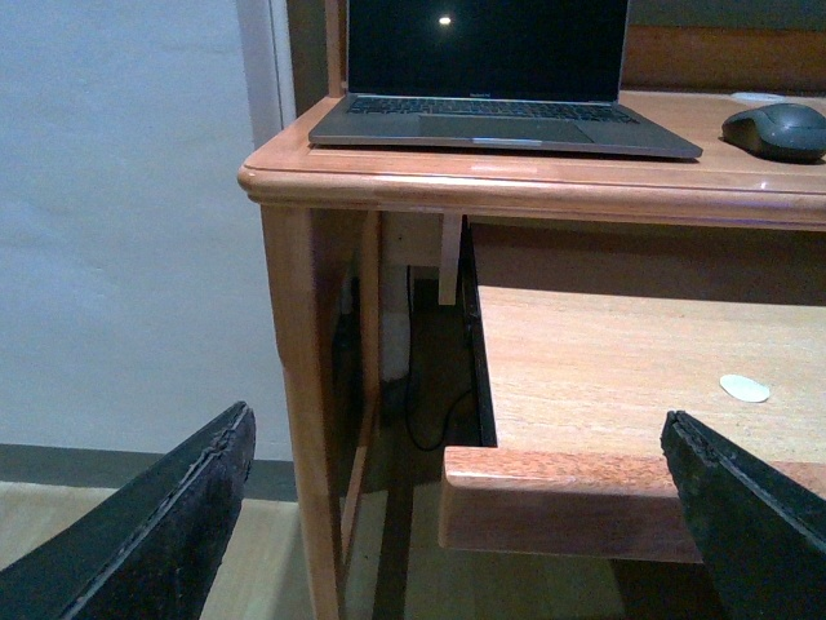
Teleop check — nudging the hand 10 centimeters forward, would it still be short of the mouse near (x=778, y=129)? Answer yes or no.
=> yes
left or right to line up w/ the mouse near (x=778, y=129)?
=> right
